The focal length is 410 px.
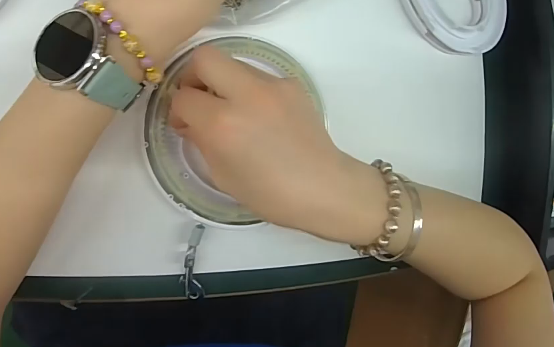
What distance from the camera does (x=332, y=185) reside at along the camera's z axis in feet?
0.702

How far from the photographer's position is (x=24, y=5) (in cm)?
22.7

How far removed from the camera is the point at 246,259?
300 millimetres

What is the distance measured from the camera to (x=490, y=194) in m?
0.384

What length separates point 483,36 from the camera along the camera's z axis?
34.8cm
